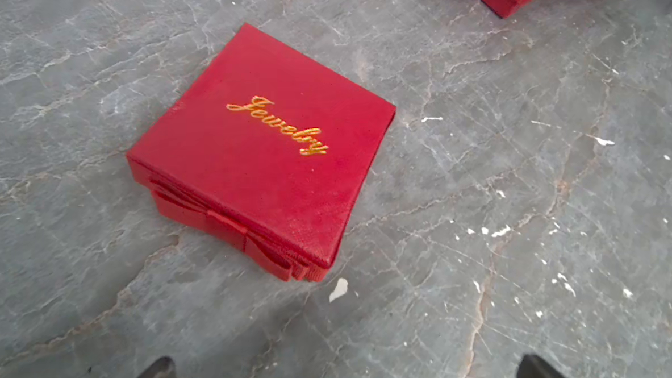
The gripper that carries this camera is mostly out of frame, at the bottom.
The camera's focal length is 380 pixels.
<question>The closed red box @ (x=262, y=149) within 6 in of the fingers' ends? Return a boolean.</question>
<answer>true</answer>
